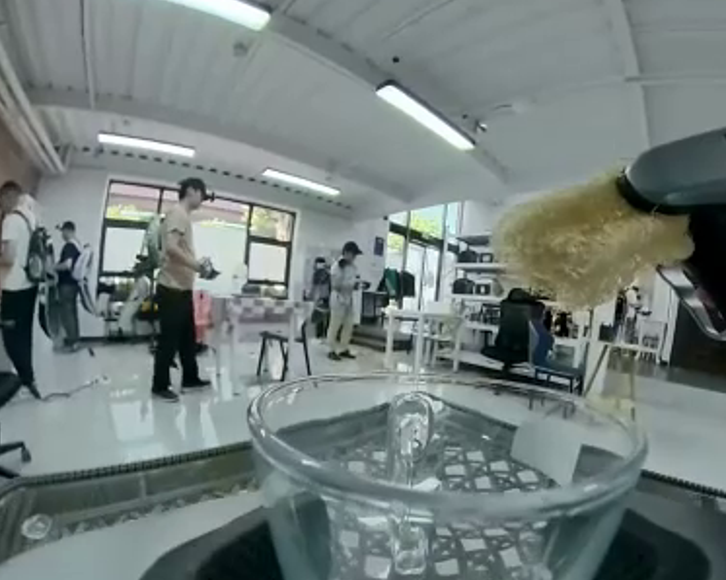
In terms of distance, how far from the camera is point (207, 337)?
2864 millimetres

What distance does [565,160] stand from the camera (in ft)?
9.861

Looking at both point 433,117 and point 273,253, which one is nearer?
point 433,117

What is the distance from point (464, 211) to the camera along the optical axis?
16.091 feet

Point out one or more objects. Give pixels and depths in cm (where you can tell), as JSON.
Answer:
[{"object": "cup", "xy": [429, 569]}, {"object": "scrubber", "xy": [588, 236], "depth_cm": 8.6}]

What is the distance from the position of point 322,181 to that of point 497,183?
261.9 cm

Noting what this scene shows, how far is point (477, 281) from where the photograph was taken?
375.2 centimetres

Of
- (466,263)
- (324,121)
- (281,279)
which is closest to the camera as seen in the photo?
(324,121)

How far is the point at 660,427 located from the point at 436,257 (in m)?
4.137

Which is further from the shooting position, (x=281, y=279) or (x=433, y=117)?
(x=281, y=279)

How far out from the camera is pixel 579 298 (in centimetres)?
8.7

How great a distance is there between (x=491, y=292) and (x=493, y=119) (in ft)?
6.687

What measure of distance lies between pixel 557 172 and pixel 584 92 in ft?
4.970

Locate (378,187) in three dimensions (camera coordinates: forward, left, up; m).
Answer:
(4.647, -0.208, 1.607)

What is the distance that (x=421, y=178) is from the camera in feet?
14.472

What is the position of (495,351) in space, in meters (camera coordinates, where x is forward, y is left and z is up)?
(2.716, -1.326, -0.604)

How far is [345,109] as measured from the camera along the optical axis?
9.917ft

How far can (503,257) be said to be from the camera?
0.109 m
